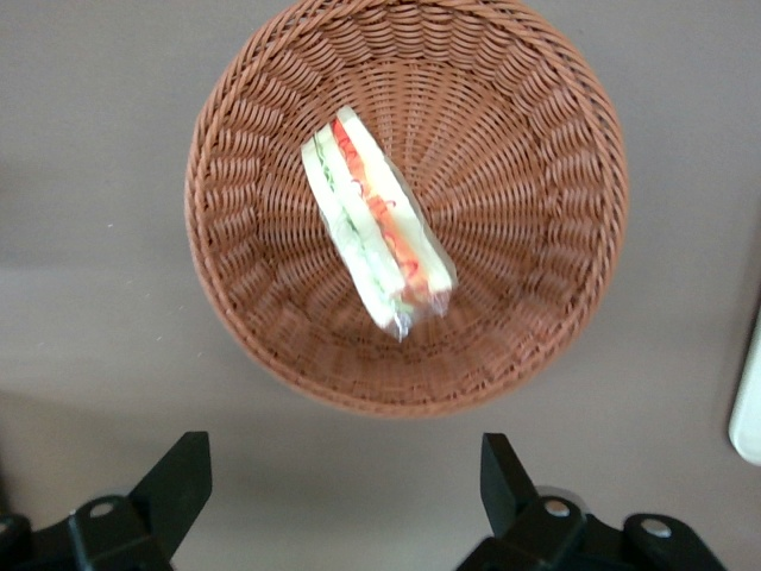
<question>Direction check: does moving the sandwich to the basket at (x=524, y=180) mean going left or right in the image?</question>
<answer>right</answer>
<question>Does the sandwich span more than 38 millimetres in width?</question>
<answer>yes</answer>
